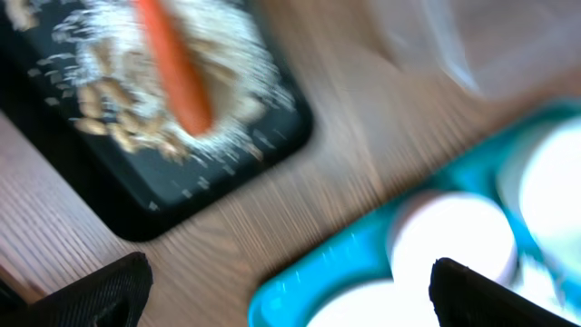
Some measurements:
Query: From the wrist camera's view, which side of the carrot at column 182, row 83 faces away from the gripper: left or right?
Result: left
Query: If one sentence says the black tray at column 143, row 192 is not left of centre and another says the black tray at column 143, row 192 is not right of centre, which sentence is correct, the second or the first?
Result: the second
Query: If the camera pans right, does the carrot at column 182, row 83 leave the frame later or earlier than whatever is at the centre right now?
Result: earlier
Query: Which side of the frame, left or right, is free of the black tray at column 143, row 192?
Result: right
